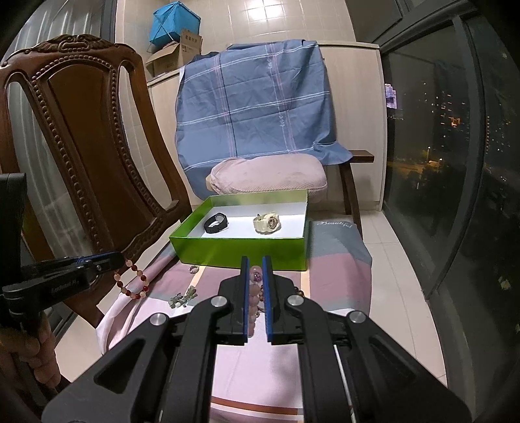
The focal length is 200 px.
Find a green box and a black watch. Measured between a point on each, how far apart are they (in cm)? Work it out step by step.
Green box: pixel (223, 249), depth ≈ 36.1 cm
Black watch: pixel (210, 226), depth ≈ 50.7 cm
Gap across the image ≈ 6.5 cm
Depth gap = 50.7 - 36.1 = 14.6 cm
Total distance = √(gap across the image² + depth gap²) = √(6.5² + 14.6²) = 16.0 cm
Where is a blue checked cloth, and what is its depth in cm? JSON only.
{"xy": [248, 100], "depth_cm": 103.7}
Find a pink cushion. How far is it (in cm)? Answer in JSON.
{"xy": [282, 170], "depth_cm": 63.1}
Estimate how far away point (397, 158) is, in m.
0.95
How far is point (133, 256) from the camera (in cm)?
34.1
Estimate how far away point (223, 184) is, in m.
0.62
